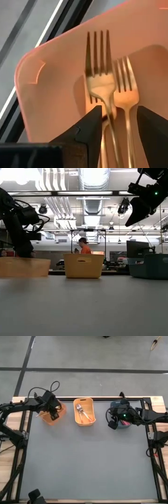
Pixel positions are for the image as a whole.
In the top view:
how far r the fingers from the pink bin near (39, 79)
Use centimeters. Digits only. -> 7.4
